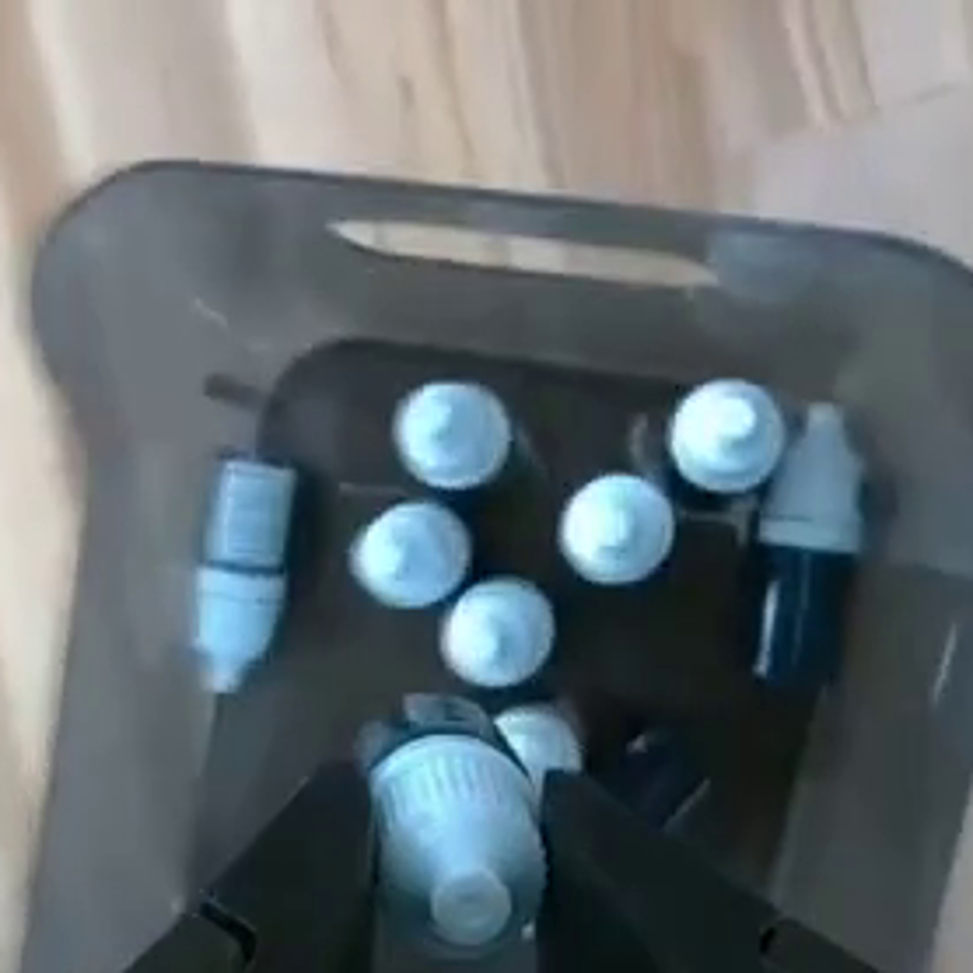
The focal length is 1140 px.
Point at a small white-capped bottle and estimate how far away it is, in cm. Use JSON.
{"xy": [449, 428], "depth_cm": 21.7}
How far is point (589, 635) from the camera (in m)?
0.224
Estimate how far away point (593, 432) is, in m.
0.225
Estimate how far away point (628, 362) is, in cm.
22.4
